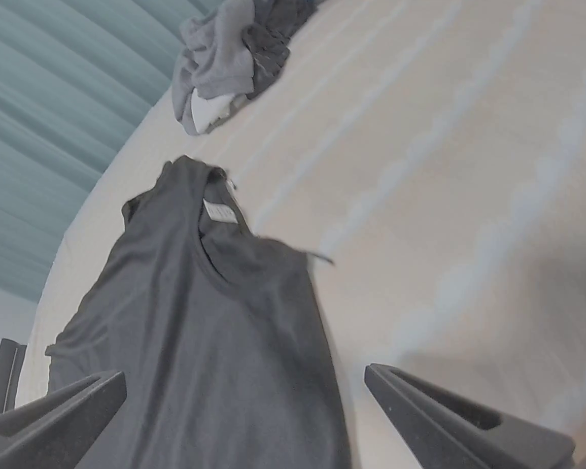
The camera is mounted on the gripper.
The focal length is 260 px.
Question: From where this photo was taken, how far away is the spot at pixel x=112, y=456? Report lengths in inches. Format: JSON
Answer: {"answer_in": 6.9}

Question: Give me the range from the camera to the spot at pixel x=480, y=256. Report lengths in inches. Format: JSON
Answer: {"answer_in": 4.7}

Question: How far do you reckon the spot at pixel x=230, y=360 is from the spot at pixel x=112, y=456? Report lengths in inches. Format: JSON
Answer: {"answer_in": 7.7}

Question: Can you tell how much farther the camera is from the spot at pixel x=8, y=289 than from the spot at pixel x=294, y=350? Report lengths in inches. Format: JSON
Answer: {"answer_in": 52.4}

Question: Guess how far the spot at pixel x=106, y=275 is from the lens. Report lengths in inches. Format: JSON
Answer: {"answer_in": 14.7}

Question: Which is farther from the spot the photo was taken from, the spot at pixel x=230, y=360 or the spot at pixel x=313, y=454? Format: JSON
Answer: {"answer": "spot at pixel x=230, y=360"}

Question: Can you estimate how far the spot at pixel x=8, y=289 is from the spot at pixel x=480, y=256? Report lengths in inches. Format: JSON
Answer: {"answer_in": 118.6}

